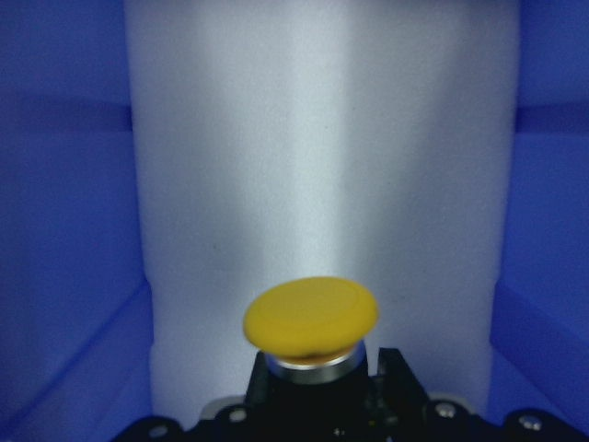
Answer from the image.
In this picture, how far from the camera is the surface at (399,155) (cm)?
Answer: approximately 19.8 cm
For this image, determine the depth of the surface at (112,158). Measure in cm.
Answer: approximately 17.3 cm
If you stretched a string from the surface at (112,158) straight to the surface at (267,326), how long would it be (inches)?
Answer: approximately 3.8 in
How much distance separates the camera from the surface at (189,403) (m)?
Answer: approximately 0.221 m
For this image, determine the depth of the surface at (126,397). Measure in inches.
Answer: approximately 7.2 in
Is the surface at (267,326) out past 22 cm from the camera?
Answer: nope
